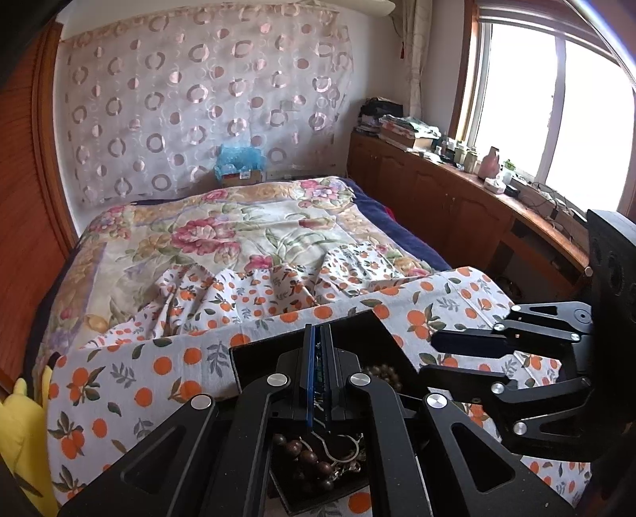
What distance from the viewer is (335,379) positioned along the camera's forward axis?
0.268 feet

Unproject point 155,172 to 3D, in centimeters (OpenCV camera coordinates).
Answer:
(-120.3, -73.2, 141.8)

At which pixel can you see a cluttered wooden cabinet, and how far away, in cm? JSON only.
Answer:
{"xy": [457, 186], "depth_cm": 118.7}

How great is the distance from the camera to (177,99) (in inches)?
46.04

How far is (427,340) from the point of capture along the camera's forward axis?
259 millimetres

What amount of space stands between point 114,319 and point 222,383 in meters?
0.568

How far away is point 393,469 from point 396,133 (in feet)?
6.068

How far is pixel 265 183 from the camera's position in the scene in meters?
1.215

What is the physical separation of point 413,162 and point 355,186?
48.5cm

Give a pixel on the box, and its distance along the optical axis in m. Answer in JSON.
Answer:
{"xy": [374, 325], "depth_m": 0.208}

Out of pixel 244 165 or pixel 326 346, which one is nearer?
pixel 326 346

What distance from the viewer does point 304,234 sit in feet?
3.036

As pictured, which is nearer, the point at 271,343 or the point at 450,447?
the point at 450,447

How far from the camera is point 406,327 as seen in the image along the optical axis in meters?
0.273

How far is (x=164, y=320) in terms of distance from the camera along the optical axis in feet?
1.623

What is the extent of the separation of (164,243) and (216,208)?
31.8 cm

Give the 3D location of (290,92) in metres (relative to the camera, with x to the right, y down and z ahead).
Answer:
(-0.202, -1.347, 1.482)

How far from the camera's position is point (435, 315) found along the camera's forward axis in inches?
11.43

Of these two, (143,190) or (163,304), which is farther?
(143,190)
